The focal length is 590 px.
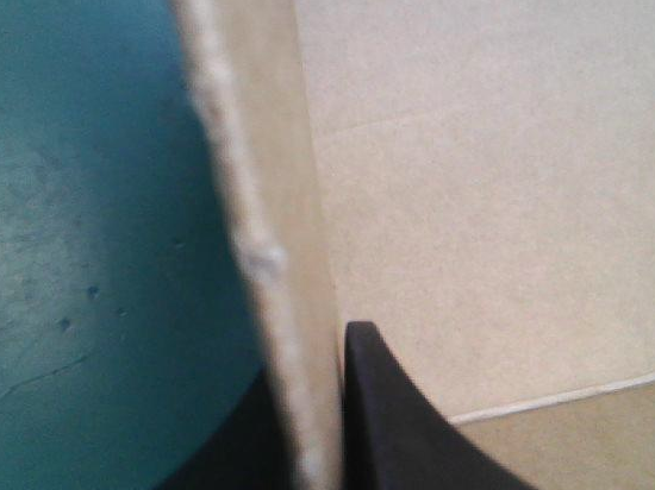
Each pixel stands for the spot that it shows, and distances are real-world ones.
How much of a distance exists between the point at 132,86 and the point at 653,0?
156 millimetres

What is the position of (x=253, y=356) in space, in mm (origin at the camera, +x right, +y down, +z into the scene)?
(-25, 37, 196)

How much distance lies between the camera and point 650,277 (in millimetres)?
198

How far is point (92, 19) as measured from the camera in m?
0.164

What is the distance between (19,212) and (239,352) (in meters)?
0.080

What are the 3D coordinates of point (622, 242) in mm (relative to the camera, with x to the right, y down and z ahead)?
(96, -1, 194)

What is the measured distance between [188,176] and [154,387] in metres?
0.071

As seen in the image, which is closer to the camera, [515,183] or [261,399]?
[261,399]

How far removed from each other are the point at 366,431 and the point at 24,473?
0.166 m

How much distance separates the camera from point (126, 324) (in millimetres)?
188

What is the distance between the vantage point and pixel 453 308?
194 millimetres

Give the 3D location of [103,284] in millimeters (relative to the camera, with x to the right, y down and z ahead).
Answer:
(-69, 12, 184)

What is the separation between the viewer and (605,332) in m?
0.202

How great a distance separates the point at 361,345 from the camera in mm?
105

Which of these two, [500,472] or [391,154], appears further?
[391,154]

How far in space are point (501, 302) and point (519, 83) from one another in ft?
0.231

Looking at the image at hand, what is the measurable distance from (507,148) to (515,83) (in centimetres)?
1.9

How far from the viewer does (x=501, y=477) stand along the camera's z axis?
68mm

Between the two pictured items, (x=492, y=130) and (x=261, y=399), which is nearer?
(x=261, y=399)

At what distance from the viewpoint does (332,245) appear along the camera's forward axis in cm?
18.5

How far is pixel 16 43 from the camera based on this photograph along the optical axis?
16.3 cm
